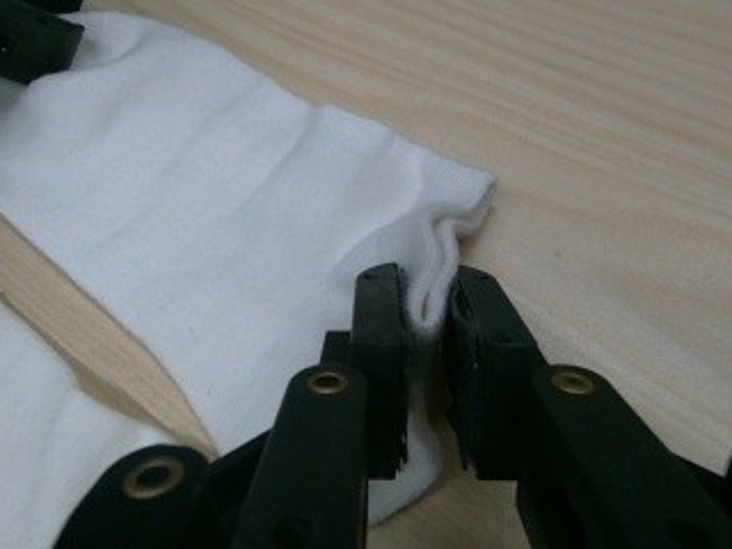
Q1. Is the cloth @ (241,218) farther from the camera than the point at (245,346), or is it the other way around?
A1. The cloth @ (241,218).

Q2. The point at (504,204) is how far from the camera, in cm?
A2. ~12.9 cm.

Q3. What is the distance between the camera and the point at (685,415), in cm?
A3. ~10.2 cm.

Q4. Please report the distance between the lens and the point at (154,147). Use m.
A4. ~0.137 m.

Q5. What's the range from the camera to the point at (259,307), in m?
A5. ~0.102 m.

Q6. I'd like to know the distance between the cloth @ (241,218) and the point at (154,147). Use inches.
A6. ~1.6 in.

